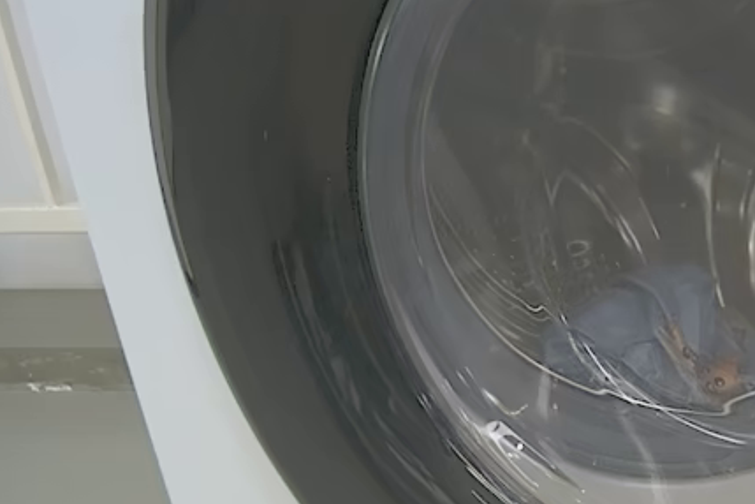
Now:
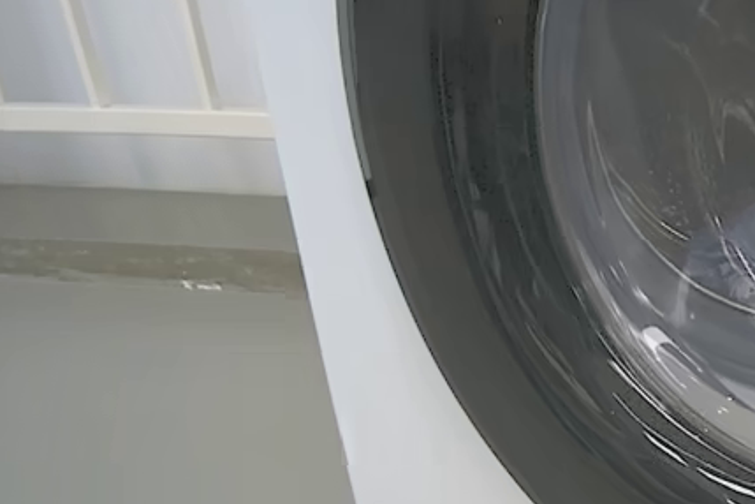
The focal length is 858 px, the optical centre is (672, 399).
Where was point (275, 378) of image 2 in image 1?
[134, 481]
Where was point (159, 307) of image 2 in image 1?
[4, 413]
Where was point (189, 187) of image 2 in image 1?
[34, 285]
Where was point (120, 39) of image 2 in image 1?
out of view
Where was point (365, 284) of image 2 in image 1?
[203, 395]
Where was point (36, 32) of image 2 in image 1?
out of view
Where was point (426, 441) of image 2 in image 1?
out of view
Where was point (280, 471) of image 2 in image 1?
out of view
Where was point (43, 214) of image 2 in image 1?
out of view
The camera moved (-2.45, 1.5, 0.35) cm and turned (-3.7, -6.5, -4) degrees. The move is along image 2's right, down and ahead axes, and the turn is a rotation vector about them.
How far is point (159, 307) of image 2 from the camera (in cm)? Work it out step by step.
Match in image 1: (4, 413)
Lens distortion: too large to triangulate
Depth ≈ 116.7 cm
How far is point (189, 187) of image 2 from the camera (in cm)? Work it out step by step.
Match in image 1: (34, 285)
Lens distortion: too large to triangulate
Depth ≈ 115.7 cm
